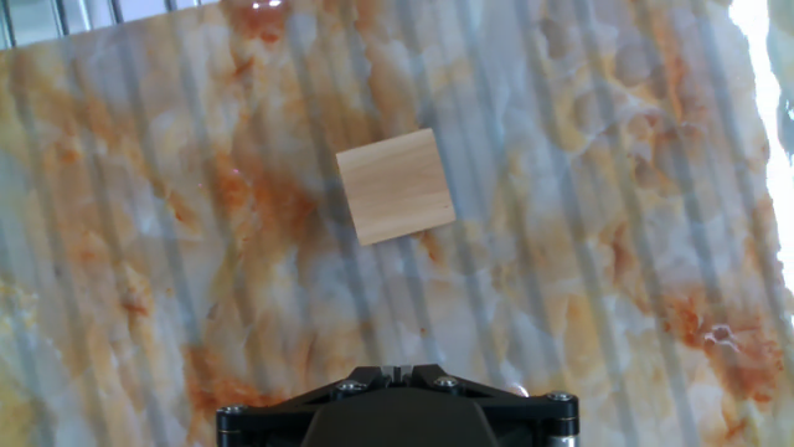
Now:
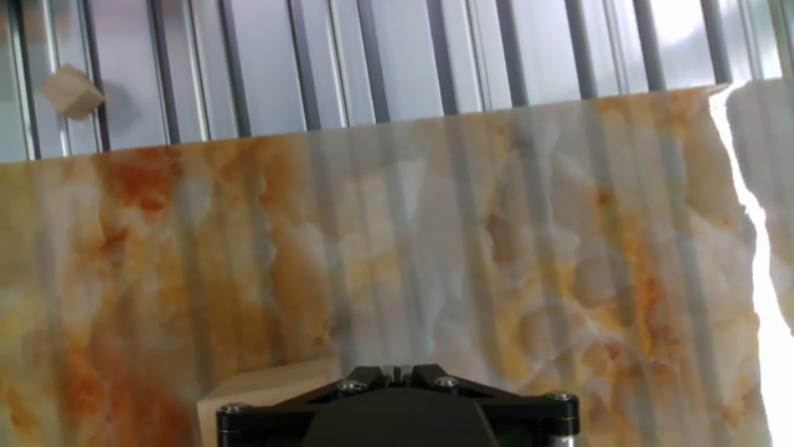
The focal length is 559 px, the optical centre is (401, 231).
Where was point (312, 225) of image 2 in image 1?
[397, 42]
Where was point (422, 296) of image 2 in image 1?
[492, 90]
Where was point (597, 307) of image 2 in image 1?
[636, 85]
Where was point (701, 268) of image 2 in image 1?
[720, 46]
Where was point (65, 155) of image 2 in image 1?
[196, 5]
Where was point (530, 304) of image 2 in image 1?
[581, 88]
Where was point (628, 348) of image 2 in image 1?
[664, 116]
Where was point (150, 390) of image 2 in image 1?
[284, 183]
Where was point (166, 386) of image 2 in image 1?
[296, 179]
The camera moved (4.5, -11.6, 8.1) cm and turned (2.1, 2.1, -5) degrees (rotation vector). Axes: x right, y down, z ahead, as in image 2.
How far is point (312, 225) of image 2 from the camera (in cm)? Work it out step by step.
Match in image 1: (397, 42)
Lens distortion: small
With the camera's turn undone = (397, 42) rotated by (-2.1, -2.1, 5) degrees = (392, 64)
Parallax in y = 64 - 225 = -161 px
Pixels from centre = 64 - 231 = -167 px
Depth = (focal length * move down - pixels from centre * move ahead) / parallax = (559 * (-11.6) - (-167) * 8.1) / (-161) = (-6484.4 - (-1352.7)) / (-161) = -5131.7 / (-161) = 31.9 cm
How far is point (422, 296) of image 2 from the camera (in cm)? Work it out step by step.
Match in image 1: (492, 90)
Lens distortion: small
With the camera's turn undone = (492, 90) rotated by (-2.1, -2.1, 5) degrees = (481, 120)
Parallax in y = 120 - 296 = -176 px
Pixels from centre = 120 - 231 = -111 px
Depth = (focal length * move down - pixels from centre * move ahead) / parallax = (559 * (-11.6) - (-111) * 8.1) / (-176) = (-6484.4 - (-899.1)) / (-176) = -5585.3 / (-176) = 31.7 cm
